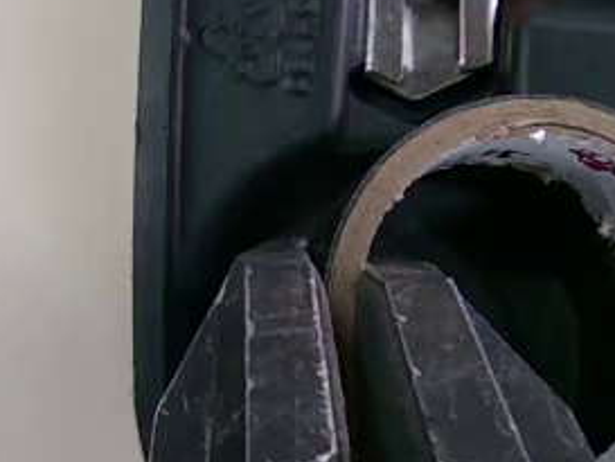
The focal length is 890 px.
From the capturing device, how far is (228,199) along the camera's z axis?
0.112 m

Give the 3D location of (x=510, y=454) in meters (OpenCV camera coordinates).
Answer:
(0.015, 0.017, 0.066)

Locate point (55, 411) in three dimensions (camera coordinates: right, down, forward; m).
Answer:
(-0.038, 0.027, 0.129)

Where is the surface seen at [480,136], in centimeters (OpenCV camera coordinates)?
(2.1, -1.2, 10.9)

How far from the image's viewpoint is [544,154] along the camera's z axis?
11.5 cm

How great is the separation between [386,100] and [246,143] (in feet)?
0.067

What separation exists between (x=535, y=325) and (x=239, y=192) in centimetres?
4.6

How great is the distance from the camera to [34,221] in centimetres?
13.5

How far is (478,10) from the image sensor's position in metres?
0.122

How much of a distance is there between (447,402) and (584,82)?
6.2 cm

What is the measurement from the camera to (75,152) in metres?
0.137

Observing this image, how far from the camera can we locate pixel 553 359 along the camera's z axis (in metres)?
0.124

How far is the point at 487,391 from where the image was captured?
73mm

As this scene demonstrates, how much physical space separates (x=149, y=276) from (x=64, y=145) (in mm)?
37

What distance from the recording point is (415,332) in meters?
0.084

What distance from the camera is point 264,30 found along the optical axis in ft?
0.380
